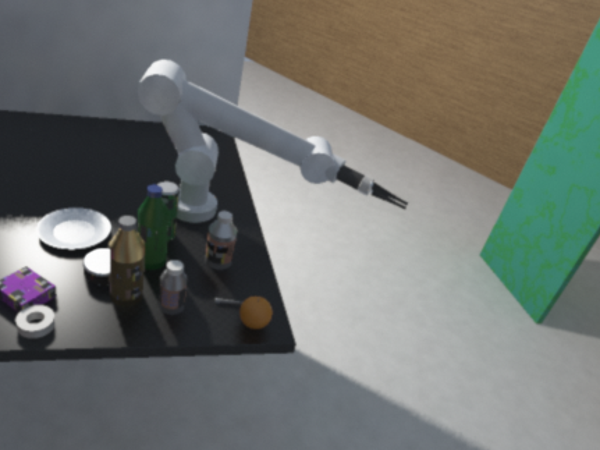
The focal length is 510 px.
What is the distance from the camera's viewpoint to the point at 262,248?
1.220 meters

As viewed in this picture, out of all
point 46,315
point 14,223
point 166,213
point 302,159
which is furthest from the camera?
point 302,159

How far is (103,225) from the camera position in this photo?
3.762 feet

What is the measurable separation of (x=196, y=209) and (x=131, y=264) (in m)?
0.343

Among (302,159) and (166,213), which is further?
(302,159)

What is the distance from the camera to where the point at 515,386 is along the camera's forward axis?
2.236 metres

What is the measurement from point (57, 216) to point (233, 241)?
42.2 centimetres

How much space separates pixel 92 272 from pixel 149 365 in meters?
1.036

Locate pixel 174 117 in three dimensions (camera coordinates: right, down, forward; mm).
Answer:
(-282, -240, 1115)

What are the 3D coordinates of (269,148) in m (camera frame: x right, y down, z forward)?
(-0.079, -0.191, 1.260)

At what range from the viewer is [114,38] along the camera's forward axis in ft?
4.929

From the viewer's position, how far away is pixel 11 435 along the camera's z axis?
1.563 m

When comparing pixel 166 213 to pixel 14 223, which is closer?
pixel 166 213

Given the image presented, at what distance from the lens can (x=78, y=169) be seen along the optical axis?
134.4 cm

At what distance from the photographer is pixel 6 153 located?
4.374 ft

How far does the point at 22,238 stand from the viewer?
106.7 centimetres

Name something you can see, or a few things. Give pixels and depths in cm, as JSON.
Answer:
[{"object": "bottle", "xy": [153, 227], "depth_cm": 101.4}]

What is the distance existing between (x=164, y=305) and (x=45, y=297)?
225 mm
